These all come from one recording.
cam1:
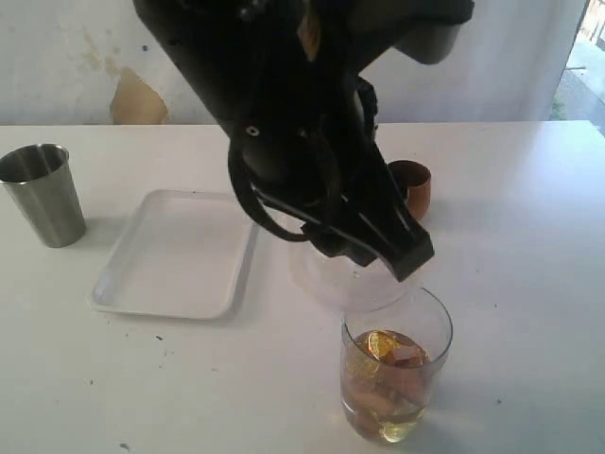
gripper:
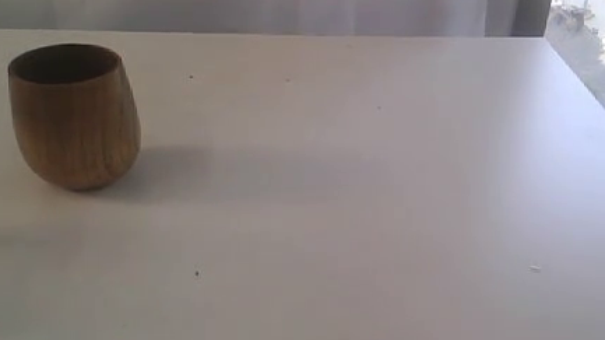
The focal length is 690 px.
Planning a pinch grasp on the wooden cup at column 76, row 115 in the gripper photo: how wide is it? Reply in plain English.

Best guess: 0.076 m.

